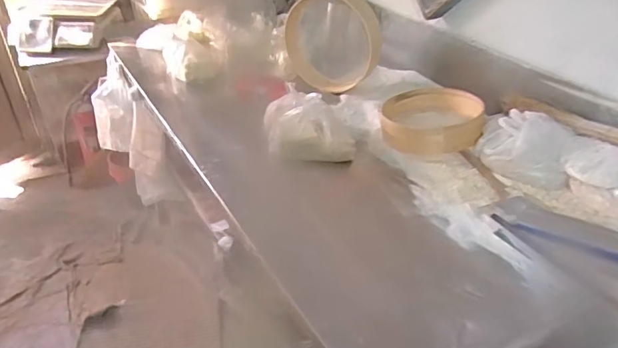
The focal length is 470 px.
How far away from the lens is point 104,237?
208.2 centimetres

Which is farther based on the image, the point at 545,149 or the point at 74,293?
the point at 74,293

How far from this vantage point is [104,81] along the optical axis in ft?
5.54

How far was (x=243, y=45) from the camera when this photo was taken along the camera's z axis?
5.504ft

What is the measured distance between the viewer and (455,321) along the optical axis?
772mm

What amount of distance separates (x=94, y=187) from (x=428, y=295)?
196.1 cm

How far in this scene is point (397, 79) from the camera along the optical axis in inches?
61.61

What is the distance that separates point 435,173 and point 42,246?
176.7cm

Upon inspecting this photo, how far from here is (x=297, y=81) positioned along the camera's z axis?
61.08 inches

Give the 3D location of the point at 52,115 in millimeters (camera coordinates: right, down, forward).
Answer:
(-1257, -285, 2313)

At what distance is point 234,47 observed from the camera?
5.618ft

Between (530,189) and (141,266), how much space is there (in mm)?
1530

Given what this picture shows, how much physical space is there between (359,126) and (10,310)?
145.6 cm

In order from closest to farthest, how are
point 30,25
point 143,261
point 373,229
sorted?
point 373,229 → point 30,25 → point 143,261

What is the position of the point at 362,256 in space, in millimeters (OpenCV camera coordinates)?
(100, 154, 883)

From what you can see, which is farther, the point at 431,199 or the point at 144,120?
the point at 144,120

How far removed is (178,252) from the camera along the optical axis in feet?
6.60

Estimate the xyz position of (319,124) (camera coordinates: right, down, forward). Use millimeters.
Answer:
(26, -120, 1139)

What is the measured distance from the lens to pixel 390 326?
761mm

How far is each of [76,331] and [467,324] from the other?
1.44 m

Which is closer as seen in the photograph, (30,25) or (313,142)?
(313,142)

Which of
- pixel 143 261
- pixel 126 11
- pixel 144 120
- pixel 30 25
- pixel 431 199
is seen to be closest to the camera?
pixel 431 199

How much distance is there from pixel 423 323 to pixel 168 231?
1566 millimetres
